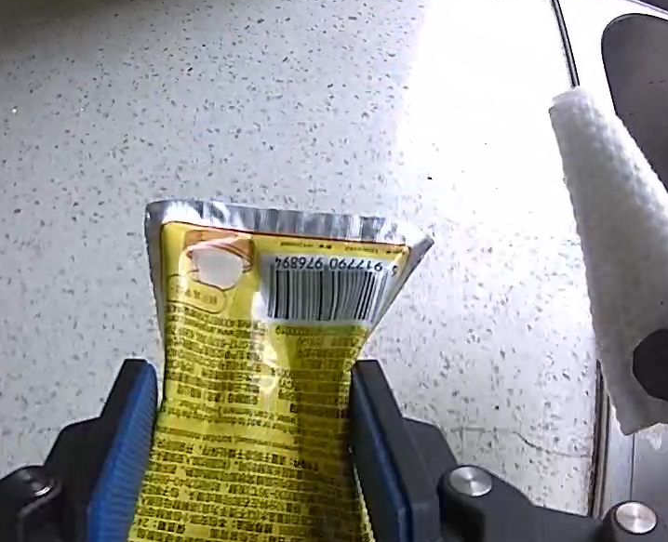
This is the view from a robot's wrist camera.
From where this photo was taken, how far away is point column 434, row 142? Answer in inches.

The camera is 10.2 inches from point column 434, row 142.

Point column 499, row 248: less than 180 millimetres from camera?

No

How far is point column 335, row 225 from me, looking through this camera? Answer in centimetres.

Maybe 12.8 centimetres.

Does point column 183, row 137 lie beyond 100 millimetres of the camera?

Yes

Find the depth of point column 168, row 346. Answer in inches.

Maybe 4.4 inches.

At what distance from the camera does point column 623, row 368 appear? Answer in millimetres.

137 millimetres or so.

